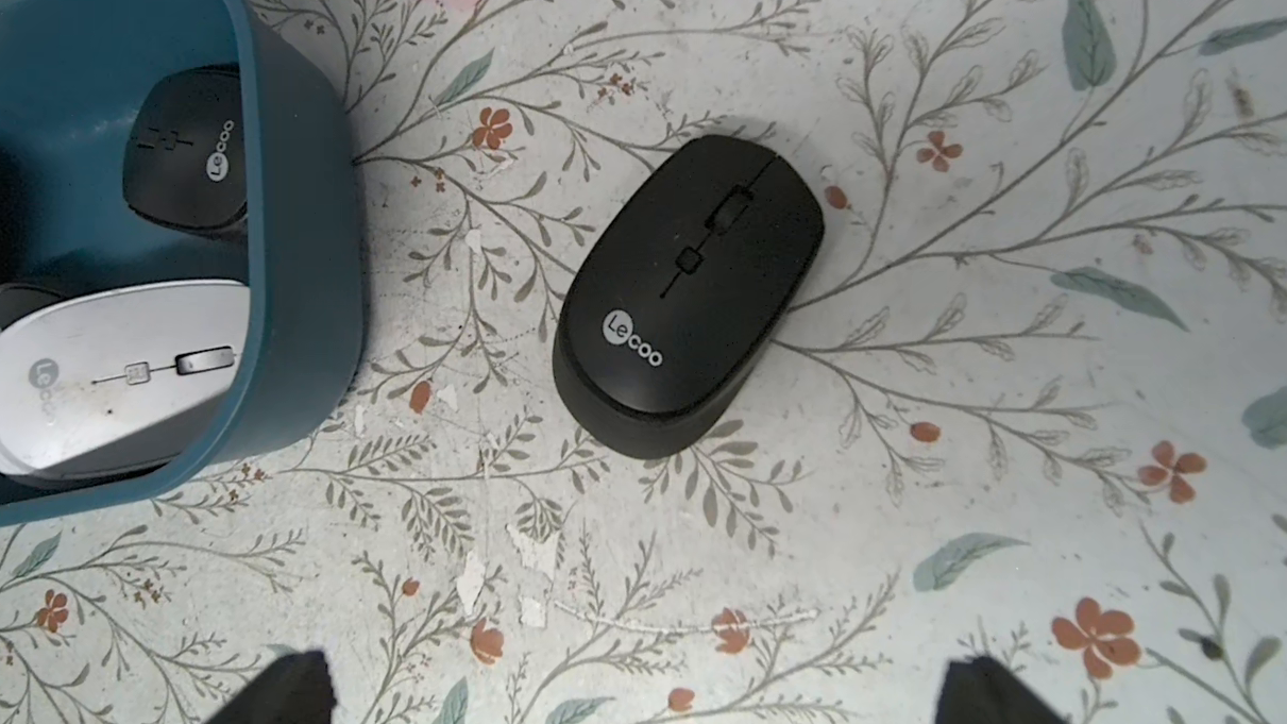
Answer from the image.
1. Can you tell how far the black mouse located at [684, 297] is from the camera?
about 20.6 cm
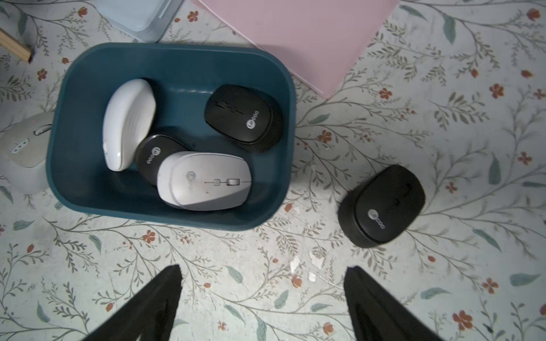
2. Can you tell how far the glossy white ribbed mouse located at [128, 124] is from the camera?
about 21.5 cm
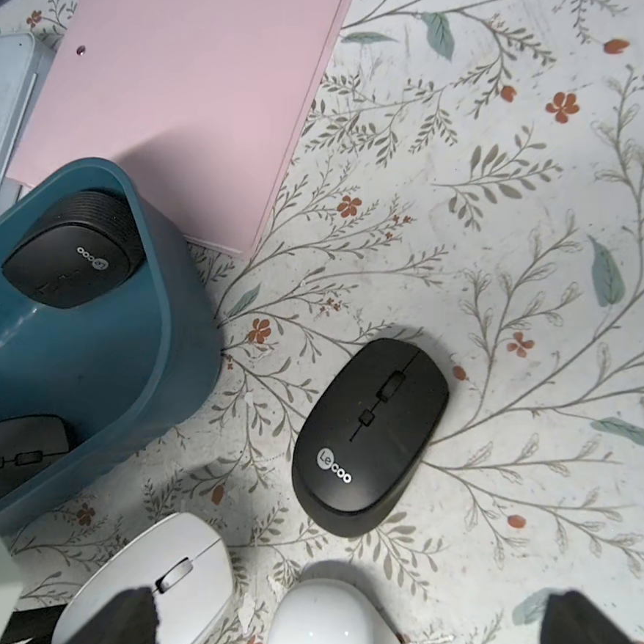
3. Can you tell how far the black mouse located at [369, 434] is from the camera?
about 23.9 cm
